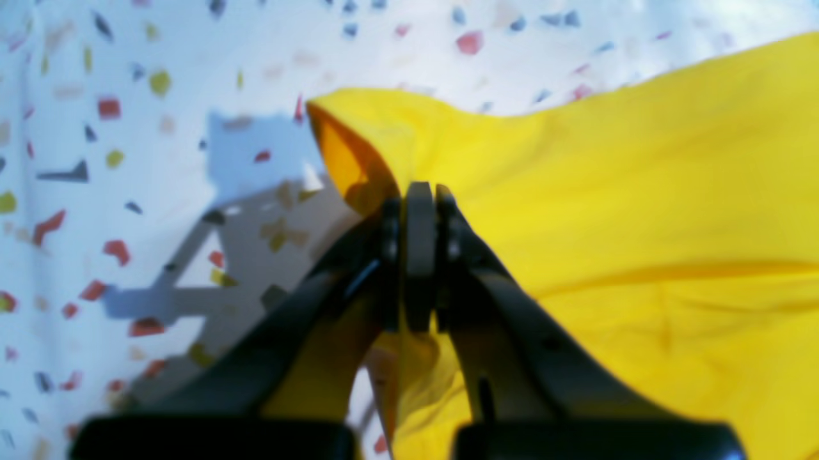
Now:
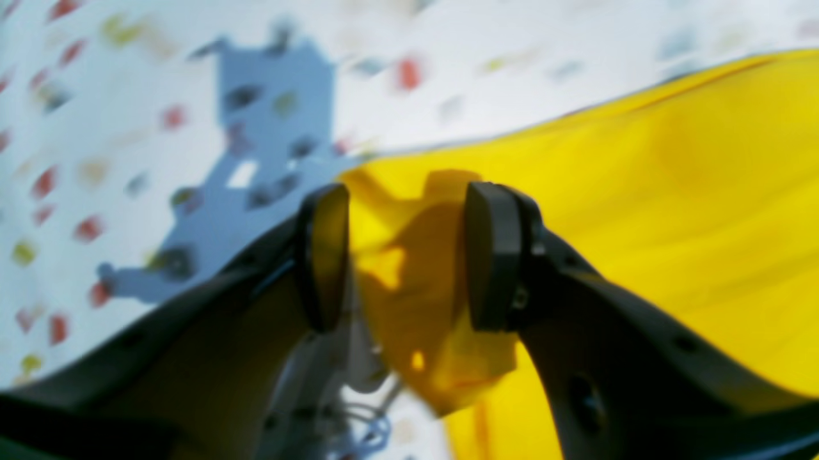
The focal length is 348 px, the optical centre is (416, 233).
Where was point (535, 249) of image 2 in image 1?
on the gripper
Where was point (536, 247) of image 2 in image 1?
on the gripper
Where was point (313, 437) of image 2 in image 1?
out of view
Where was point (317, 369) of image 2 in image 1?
out of view
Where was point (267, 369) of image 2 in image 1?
on the gripper
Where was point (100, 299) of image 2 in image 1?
out of view
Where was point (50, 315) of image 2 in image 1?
out of view
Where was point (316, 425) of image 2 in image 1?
out of view
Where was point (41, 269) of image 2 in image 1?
out of view
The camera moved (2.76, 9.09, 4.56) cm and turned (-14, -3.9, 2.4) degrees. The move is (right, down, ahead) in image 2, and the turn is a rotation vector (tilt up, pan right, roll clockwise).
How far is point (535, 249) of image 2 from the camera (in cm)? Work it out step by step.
Same point in image 1: it moves with the camera, so can't triangulate
Depth ~ 8.3 cm
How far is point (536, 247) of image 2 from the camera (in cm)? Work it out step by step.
Same point in image 1: it moves with the camera, so can't triangulate
Depth ~ 8.3 cm
